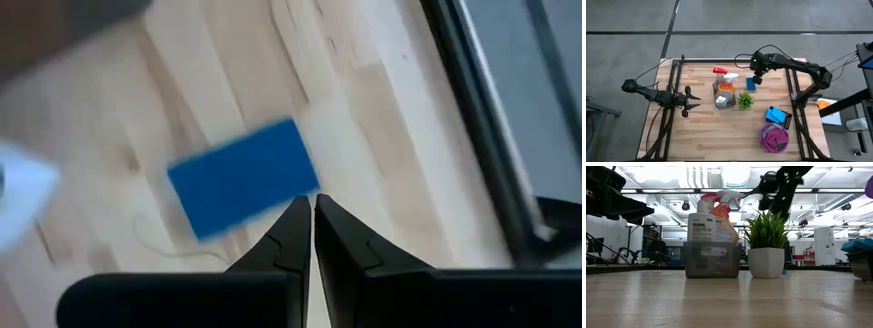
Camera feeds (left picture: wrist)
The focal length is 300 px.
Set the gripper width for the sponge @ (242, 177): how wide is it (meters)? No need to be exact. Best guess: 0.06 meters.
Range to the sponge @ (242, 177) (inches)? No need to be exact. Maybe 10 inches.
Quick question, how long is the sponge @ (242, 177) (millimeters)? close to 110 millimeters
